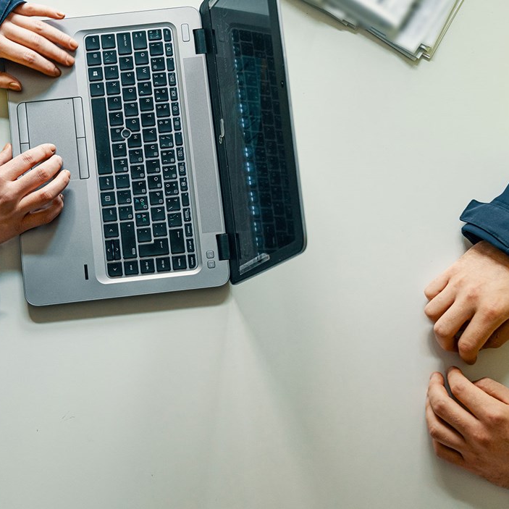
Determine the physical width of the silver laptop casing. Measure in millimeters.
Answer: 336
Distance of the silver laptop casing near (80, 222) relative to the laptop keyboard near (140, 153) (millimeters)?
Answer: 108
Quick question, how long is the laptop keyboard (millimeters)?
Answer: 285
